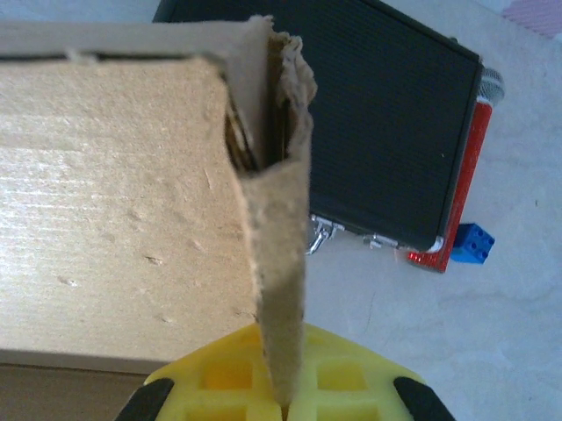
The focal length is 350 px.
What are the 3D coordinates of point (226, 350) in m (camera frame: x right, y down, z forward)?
(-0.011, 0.030, 0.075)

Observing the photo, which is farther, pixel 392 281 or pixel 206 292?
pixel 392 281

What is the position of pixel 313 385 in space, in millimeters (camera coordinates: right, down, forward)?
(7, 32, 62)

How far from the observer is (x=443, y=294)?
15.15 inches

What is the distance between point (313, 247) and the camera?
1.086ft

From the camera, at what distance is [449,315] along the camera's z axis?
1.263 feet

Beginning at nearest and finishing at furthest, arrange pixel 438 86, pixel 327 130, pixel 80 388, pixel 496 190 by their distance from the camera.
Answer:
pixel 80 388, pixel 327 130, pixel 438 86, pixel 496 190

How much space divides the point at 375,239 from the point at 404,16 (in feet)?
0.681

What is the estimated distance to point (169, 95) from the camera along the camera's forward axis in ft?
0.201

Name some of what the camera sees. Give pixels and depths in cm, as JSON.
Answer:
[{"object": "black case", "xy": [378, 113], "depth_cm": 30.1}, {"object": "small blue studded block", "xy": [472, 243], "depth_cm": 35.1}]

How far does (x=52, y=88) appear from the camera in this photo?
2.40 inches

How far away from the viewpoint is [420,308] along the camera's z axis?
1.233ft

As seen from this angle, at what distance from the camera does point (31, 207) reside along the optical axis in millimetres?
87

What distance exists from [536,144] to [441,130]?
0.213m

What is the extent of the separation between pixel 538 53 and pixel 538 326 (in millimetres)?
350

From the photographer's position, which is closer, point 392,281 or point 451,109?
point 451,109

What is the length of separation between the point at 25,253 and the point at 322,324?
0.292 m

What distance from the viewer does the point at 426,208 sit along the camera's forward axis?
30.9 cm
